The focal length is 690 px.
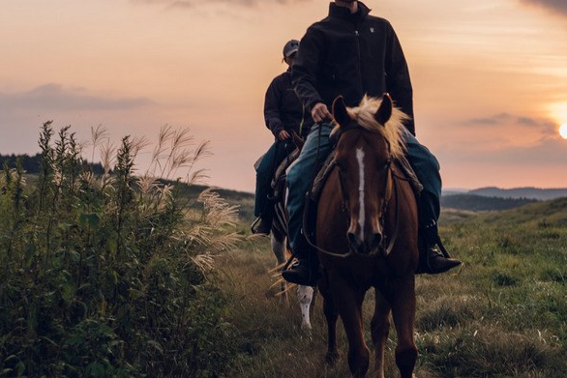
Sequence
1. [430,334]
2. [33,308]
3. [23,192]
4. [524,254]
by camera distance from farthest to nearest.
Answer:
[524,254]
[430,334]
[23,192]
[33,308]

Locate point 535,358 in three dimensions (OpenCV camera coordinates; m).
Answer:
(2.42, 1.63, 6.56)

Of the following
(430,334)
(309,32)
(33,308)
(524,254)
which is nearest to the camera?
(33,308)

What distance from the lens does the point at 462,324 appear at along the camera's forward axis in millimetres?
8010

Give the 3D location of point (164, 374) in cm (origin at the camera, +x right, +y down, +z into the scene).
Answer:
(-79, 125, 484)

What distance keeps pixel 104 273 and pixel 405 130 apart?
9.47 feet

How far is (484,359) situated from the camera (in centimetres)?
657

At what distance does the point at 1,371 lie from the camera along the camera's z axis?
13.0 feet

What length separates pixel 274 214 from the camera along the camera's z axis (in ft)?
28.7

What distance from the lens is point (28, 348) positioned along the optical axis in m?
4.23

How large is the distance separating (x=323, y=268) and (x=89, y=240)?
2227 mm

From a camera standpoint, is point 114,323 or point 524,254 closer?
point 114,323

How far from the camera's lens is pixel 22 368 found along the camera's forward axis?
4013 mm

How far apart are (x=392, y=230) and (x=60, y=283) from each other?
2533 mm

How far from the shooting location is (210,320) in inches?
198

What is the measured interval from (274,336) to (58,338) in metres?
3.83

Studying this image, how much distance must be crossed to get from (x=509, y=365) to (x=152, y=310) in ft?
11.5

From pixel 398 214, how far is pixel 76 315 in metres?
2.52

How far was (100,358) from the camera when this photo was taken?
429 cm

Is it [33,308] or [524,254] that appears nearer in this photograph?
[33,308]

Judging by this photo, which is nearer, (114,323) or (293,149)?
(114,323)

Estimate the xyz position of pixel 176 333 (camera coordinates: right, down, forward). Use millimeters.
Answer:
(-724, 983, 4879)

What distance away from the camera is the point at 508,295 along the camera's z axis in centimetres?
954
